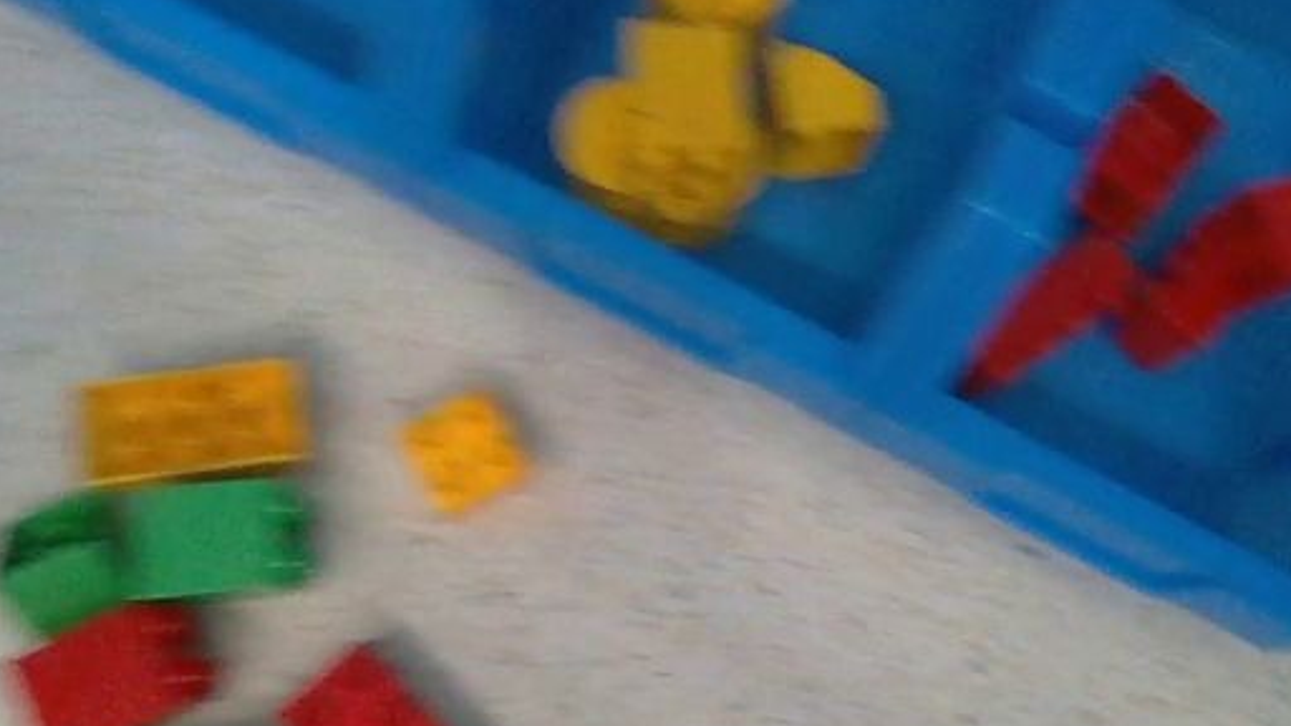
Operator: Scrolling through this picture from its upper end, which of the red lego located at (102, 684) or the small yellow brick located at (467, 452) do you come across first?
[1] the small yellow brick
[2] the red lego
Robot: 1
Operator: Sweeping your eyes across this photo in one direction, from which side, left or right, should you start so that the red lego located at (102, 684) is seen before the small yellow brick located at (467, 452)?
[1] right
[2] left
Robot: 2
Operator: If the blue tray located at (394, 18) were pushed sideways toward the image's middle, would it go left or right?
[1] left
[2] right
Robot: 2
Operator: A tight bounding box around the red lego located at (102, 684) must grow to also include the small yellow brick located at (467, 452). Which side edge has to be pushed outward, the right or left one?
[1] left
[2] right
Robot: 2
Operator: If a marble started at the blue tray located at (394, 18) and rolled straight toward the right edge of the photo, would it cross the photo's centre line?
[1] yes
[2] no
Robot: 1
